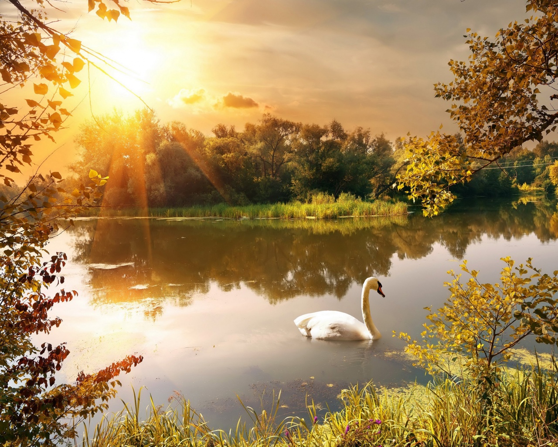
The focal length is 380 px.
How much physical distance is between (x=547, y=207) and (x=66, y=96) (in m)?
28.5

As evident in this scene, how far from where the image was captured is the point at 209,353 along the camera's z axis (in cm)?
469

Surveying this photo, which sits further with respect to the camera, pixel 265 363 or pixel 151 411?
pixel 265 363

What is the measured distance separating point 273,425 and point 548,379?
2.11 metres

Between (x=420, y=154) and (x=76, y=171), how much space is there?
33470 mm

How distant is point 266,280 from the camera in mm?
8266

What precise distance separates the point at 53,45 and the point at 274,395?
3307 mm

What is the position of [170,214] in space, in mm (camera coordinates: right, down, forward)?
(-7178, -592, 24938)

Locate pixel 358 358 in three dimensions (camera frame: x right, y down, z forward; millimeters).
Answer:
(930, 1563, 4375)

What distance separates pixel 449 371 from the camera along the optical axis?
133 inches

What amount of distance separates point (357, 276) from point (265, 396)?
4.99m

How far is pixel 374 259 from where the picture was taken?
9.83m

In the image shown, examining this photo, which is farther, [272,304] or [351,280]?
[351,280]

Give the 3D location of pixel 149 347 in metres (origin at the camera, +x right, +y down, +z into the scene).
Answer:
(-1.70, 1.62, 4.93)

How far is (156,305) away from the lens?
21.8ft

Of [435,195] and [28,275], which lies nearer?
[28,275]

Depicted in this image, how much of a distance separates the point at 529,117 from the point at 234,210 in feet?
69.4

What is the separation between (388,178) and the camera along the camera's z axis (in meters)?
29.5

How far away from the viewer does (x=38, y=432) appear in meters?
1.88

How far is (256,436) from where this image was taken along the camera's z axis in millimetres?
2656

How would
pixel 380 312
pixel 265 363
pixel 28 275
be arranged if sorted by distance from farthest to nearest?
pixel 380 312, pixel 265 363, pixel 28 275

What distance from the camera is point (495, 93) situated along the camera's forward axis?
2.86 meters

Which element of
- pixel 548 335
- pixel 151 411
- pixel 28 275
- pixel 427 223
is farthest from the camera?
pixel 427 223
